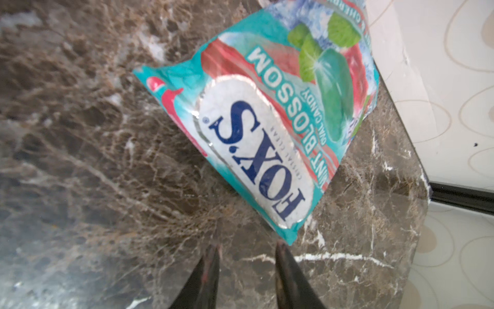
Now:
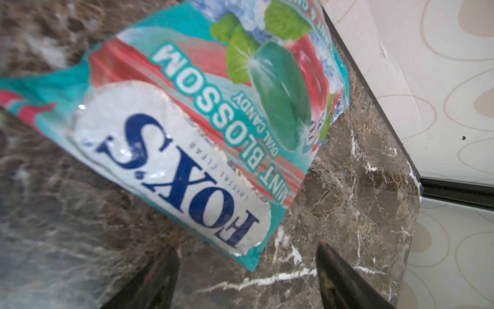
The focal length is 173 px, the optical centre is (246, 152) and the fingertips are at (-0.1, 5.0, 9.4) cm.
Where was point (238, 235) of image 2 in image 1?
[289, 209]
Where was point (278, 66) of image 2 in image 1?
[335, 69]
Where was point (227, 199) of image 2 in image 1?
[287, 176]
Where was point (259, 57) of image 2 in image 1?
[322, 60]
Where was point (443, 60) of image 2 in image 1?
[463, 70]
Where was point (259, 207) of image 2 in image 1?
[307, 187]
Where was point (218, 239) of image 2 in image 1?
[273, 211]
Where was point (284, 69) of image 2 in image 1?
[339, 72]
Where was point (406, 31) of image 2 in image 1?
[430, 41]
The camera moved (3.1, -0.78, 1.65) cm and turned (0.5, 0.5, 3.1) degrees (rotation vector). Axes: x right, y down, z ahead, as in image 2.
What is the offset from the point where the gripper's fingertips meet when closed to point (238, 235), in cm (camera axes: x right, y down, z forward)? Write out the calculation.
Match in image 1: (289, 209)
Lens distortion: small
Corrected for the turn = (289, 209) rotated by (-0.5, -0.5, -3.1) degrees = (291, 208)
Disparity in x = 291 - 238 = 53 px
Pixels from centre = 291 - 246 = 45 px
Depth = (focal length * move right - pixels from centre * move ahead) / disparity = (173 * 3.1 - 45 * 1.65) / 53 = (536.3 - 74.25) / 53 = 462.05 / 53 = 8.7 cm
Right of the camera ≈ -0.4 cm
Down from the camera ≈ 3.9 cm
Offset = (right, down, depth) - fingertips = (-0.4, 3.9, 8.7) - (-0.1, 5.0, 9.4) = (-0.3, -1.1, -0.7) cm
Between the fingers? maybe
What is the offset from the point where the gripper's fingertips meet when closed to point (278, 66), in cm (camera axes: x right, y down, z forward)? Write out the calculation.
Match in image 1: (335, 69)
Lens distortion: small
Corrected for the turn = (335, 69) rotated by (-0.5, -0.5, -3.1) degrees = (328, 67)
Disparity in x = 328 - 278 = 50 px
Pixels from centre = 328 - 246 = 82 px
Depth = (focal length * move right - pixels from centre * move ahead) / disparity = (173 * 3.1 - 82 * 1.65) / 50 = (536.3 - 135.3) / 50 = 401 / 50 = 8.0 cm
Right of the camera ≈ 1.5 cm
Down from the camera ≈ -3.8 cm
Offset = (right, down, depth) - fingertips = (1.5, -3.8, 8.0) - (-0.1, 5.0, 9.4) = (1.6, -8.8, -1.4) cm
Between the fingers? no
